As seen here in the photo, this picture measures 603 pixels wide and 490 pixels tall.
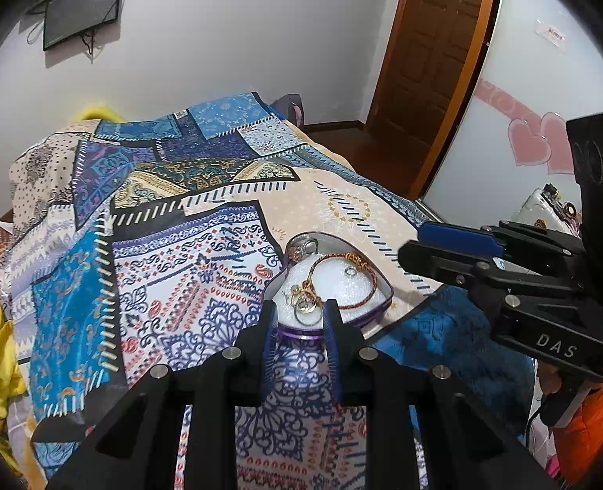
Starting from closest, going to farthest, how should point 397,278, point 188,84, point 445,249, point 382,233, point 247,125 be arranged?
1. point 445,249
2. point 397,278
3. point 382,233
4. point 247,125
5. point 188,84

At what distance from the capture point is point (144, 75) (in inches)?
30.76

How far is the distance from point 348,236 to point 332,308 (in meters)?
0.158

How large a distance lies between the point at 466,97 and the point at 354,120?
4.530 feet

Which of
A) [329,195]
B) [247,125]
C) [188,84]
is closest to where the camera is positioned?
[329,195]

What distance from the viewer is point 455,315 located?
0.186 m

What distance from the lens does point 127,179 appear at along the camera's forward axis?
22.6 cm

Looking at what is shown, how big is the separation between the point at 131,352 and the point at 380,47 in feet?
7.427

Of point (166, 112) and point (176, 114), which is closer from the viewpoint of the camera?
point (176, 114)

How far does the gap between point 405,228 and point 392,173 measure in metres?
1.518

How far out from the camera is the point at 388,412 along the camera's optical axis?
0.051m

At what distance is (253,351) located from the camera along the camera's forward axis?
0.264 feet

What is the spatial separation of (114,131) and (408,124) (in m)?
1.876

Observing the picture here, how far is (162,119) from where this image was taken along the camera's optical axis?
22.98 inches

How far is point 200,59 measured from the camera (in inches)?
35.64

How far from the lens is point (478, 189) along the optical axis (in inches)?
35.14

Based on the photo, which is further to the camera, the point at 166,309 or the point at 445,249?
the point at 166,309

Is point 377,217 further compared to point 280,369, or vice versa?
point 377,217

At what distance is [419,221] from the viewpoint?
0.972ft

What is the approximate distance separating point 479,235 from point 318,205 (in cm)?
19.9

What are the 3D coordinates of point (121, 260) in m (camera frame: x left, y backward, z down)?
(0.170, -0.183, 0.015)

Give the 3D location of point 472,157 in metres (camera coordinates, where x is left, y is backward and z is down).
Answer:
(-0.787, -0.859, -0.403)

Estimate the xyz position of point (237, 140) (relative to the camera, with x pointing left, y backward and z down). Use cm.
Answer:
(15.5, -53.6, -25.5)
